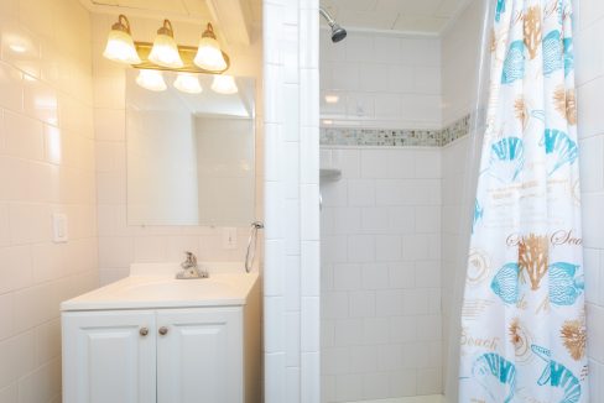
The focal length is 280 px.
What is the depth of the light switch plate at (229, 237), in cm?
143.4
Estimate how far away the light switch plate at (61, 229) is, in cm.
116.2
